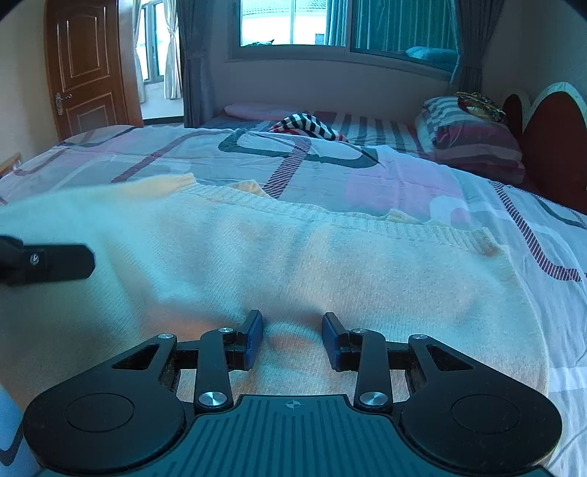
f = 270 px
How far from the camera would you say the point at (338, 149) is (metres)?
0.397 metres

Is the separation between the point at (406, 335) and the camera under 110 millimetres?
no

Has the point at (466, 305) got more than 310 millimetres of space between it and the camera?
no

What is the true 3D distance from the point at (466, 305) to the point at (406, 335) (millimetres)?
59 millimetres

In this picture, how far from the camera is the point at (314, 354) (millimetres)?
143 millimetres

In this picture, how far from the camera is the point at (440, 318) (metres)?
0.155 metres

